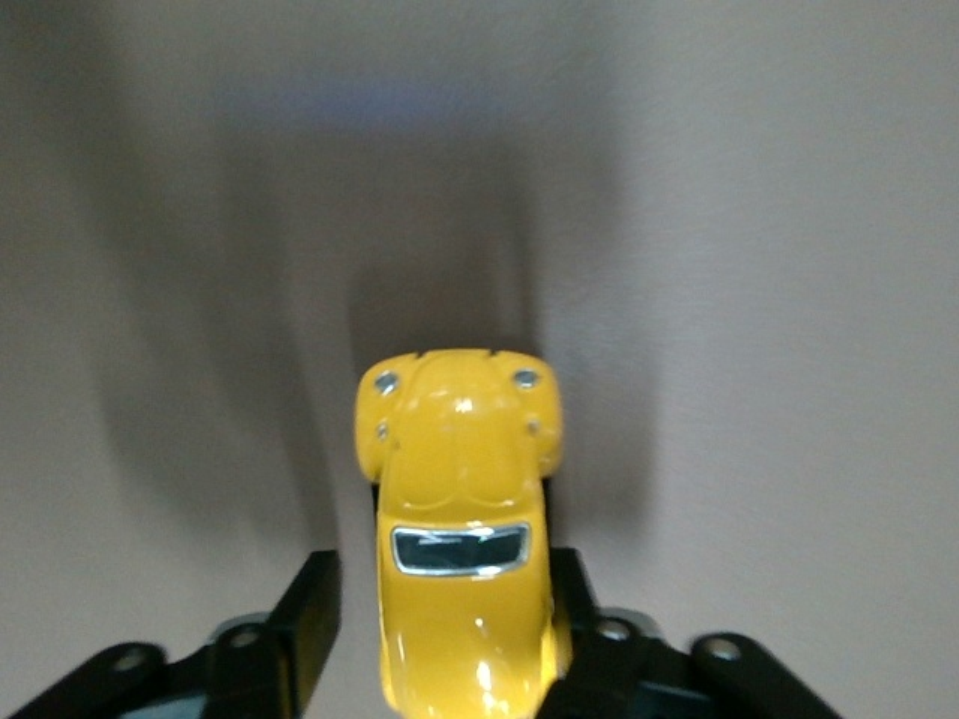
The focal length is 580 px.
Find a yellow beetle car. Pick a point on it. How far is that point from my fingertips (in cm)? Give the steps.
Where the fingertips would meet: at (445, 572), depth ≈ 16.4 cm
Yellow beetle car: at (457, 426), depth ≈ 12.3 cm
Ahead = object depth - fingertip depth = 12.3 - 16.4 = -4.1 cm
Right of the fingertips ≈ 0.5 cm
Down from the fingertips ≈ -4.6 cm
Distance = √(ahead² + right² + down²) = √((-4.1)² + 0.5² + (-4.6)²) = 6.2 cm
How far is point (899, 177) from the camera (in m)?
0.134
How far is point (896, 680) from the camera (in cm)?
17.0
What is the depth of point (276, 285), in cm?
14.1
